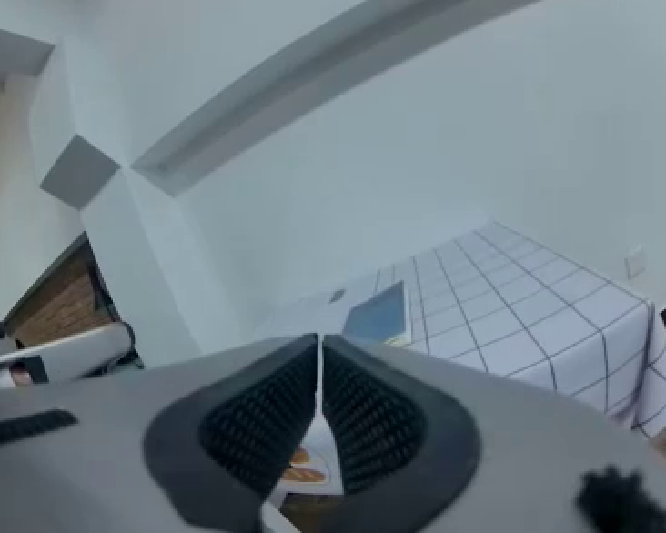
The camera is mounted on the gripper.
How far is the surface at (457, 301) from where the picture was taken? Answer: 50.0 centimeters
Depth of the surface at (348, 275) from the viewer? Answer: 90.7 centimeters
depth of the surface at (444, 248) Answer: 77.2 centimeters
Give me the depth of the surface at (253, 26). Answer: 55.6 centimeters
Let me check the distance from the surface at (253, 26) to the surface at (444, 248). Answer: 84.8 centimeters
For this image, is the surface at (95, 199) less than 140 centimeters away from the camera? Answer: yes
